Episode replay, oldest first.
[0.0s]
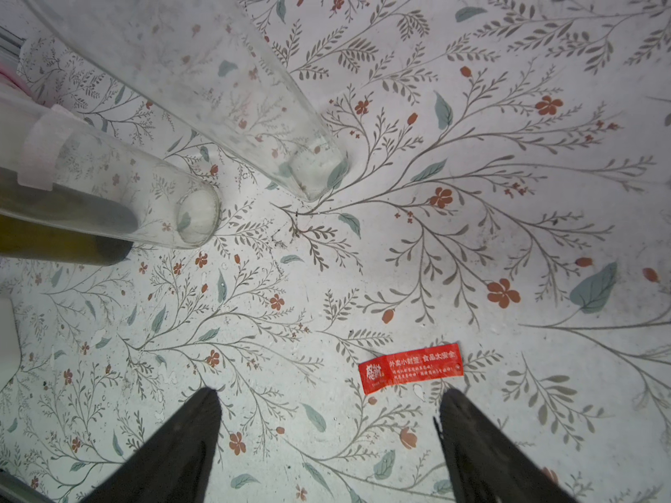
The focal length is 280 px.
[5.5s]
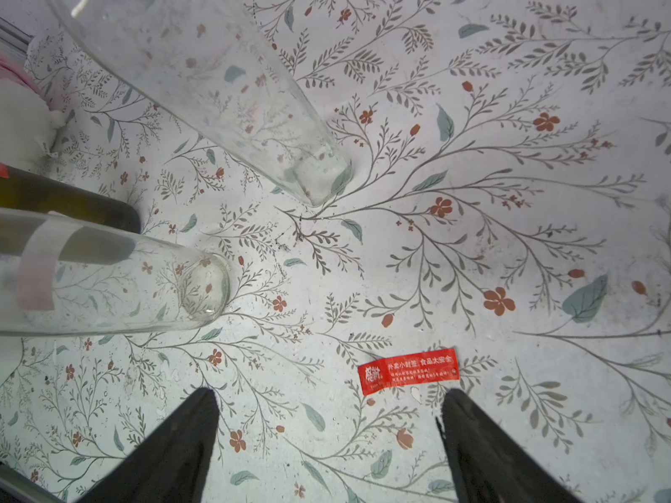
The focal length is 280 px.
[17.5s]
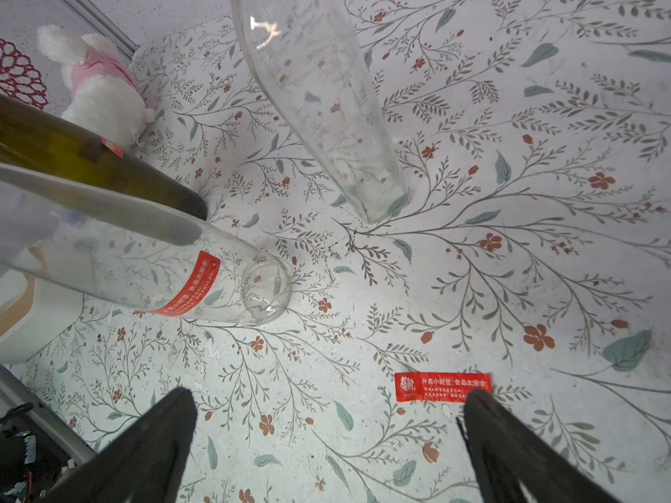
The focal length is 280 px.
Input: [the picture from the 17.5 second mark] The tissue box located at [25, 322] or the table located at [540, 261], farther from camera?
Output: the tissue box
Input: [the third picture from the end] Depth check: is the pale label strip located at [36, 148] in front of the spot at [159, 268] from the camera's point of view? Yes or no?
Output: yes
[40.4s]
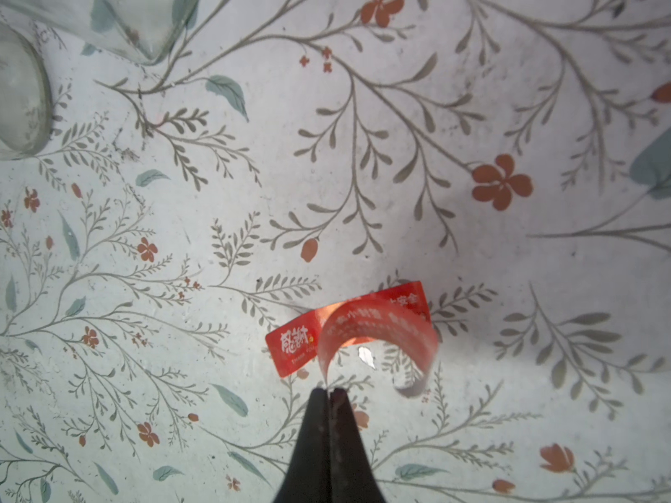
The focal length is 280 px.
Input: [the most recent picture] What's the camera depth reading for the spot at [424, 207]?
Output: 11.4 centimetres
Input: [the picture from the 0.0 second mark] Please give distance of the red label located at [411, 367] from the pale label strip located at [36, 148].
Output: 28.4 centimetres
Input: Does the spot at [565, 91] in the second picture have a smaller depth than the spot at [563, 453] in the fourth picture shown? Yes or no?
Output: no
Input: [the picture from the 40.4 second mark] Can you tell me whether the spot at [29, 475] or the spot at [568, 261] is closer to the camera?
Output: the spot at [568, 261]
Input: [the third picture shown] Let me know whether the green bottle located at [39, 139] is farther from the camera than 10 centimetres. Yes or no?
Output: yes
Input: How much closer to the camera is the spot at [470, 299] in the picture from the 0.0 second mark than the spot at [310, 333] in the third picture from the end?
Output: 5.0 centimetres
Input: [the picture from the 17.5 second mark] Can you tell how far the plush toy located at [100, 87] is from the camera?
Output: 46.0 centimetres
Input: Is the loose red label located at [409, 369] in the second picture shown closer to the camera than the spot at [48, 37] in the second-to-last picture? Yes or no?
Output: yes
